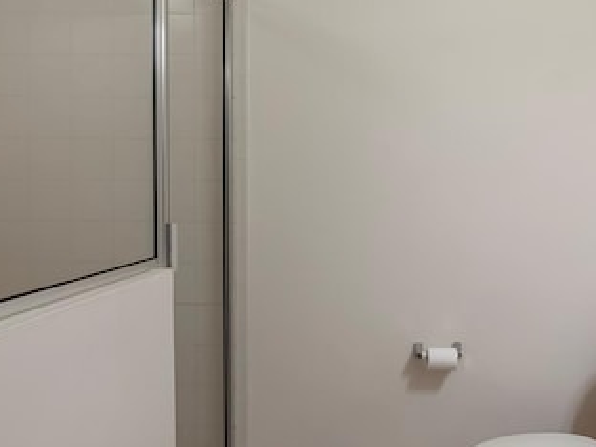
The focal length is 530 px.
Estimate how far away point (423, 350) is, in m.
1.88
